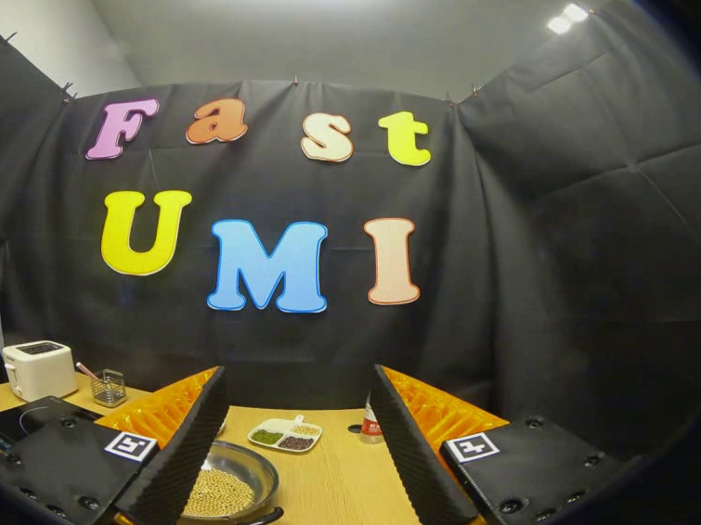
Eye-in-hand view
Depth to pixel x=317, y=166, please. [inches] 38.1 in
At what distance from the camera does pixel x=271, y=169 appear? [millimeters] 934 mm
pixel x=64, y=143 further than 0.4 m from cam yes
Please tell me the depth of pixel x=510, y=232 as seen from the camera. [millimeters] 857 mm
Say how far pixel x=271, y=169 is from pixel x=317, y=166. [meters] 0.157 m
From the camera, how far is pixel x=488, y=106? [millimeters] 959 mm
